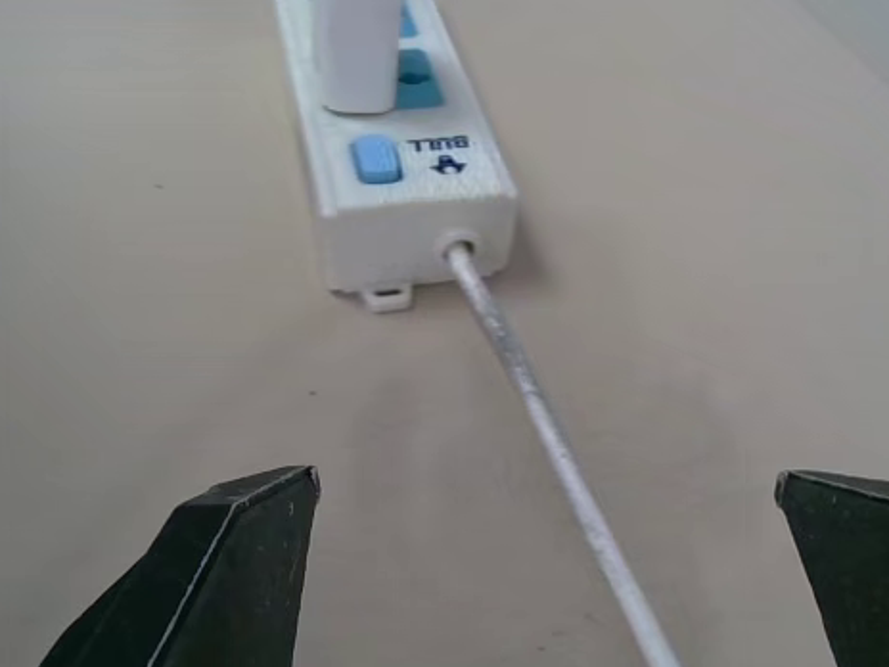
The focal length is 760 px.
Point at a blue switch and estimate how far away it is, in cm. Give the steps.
Position in the image: (376, 161)
Opposite edges: (353, 165), (399, 154)
Size in the image = √((399 − 353)² + (165 − 154)²) = 47 px
Physical size ≈ 1.4 cm
Depth = focal length × physical size ÷ size in the image = 760 × 1.4 ÷ 47 = 22.6 cm
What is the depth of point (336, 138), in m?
0.228
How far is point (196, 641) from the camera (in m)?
0.064
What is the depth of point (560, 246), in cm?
26.9
